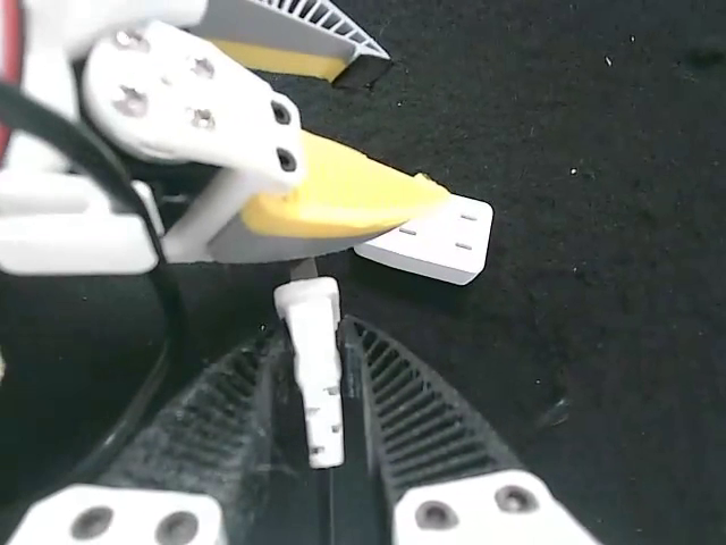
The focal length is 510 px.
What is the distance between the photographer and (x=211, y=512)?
0.072 metres

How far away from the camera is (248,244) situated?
10.4cm

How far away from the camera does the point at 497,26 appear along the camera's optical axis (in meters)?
0.246

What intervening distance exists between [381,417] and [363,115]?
157 millimetres

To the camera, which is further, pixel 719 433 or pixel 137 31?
pixel 719 433

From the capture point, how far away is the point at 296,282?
126 mm

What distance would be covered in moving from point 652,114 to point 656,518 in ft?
0.568

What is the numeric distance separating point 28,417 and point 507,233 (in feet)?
0.624

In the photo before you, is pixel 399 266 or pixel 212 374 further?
pixel 399 266

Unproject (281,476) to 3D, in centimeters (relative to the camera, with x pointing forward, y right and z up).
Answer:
(17.9, -2.6, -7.3)

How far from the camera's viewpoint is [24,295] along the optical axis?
0.188 meters

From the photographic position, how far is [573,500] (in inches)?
7.35

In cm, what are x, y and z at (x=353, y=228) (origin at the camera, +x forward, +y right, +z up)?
(11.1, -0.1, 0.8)

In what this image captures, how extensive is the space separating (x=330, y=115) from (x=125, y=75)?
0.152 m

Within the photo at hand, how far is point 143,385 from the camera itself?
0.600ft

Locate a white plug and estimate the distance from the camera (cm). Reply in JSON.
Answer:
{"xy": [315, 380], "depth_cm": 12.2}

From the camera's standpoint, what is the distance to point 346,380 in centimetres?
12.4

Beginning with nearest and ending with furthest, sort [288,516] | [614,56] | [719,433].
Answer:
[288,516]
[719,433]
[614,56]
